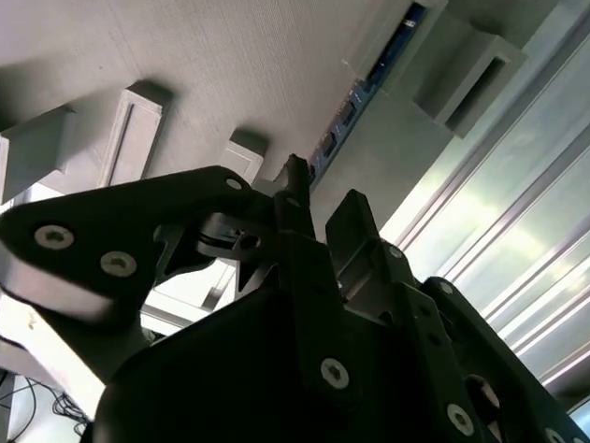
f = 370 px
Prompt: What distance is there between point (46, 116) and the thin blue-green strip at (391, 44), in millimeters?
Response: About 145 millimeters.

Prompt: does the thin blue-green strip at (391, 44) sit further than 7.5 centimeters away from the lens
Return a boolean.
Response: True

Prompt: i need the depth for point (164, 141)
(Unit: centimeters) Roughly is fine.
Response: The camera is 17 centimeters from point (164, 141).

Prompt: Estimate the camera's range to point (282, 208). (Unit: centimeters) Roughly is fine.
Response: About 11 centimeters from the camera.

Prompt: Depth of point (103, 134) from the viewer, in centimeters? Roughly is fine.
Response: 17 centimeters from the camera.

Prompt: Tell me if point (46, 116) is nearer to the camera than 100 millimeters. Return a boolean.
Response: False

